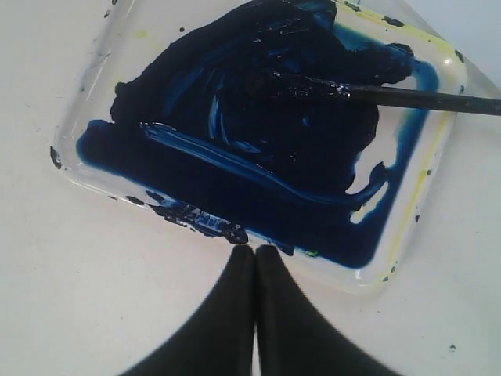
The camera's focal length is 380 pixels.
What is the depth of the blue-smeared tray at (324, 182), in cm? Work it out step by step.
True span: about 25.8 cm
Edges: (95, 62), (429, 182)
Span in the image = sqrt((429 - 95)^2 + (182 - 62)^2) = 355 px
Depth = focal length * true span / span in the image = 380 * 25.8 / 355 = 27.6 cm
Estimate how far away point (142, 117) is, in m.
0.284
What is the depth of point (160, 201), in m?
0.276
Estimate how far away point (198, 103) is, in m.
0.285
